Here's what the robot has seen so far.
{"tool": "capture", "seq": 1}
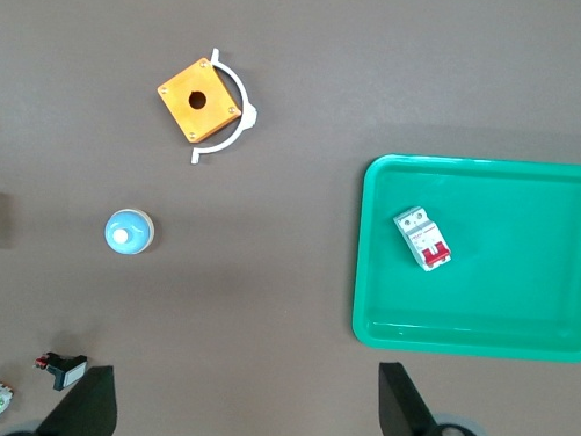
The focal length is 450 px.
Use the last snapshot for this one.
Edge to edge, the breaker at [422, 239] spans 1.7 inches.
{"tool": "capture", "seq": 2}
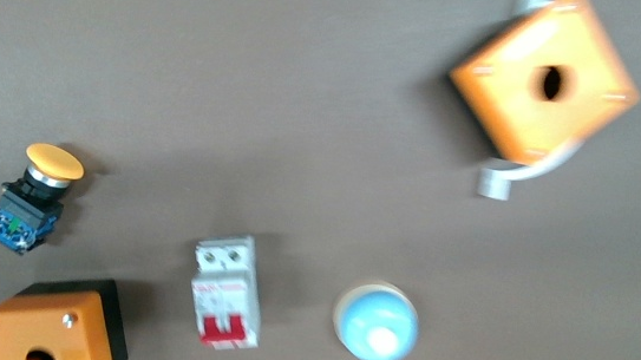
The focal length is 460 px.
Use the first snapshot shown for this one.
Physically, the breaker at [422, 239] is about 3.1 inches in length.
